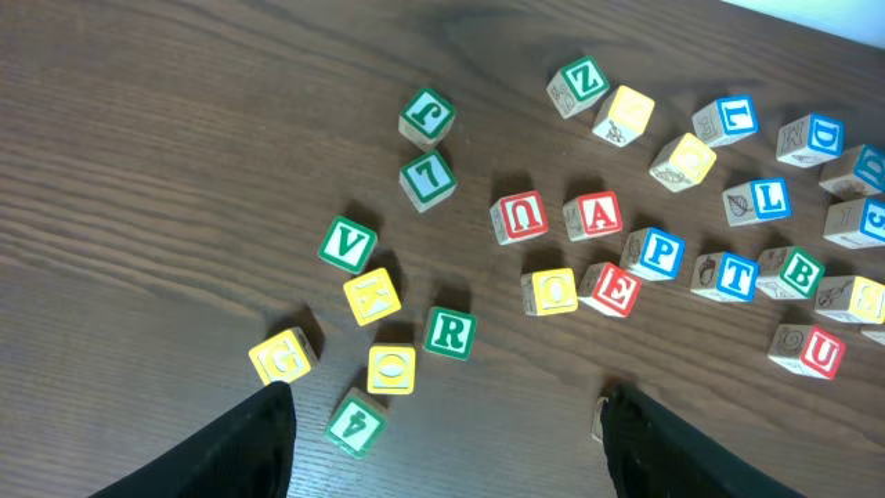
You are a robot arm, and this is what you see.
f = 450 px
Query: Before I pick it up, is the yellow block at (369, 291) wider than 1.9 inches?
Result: No
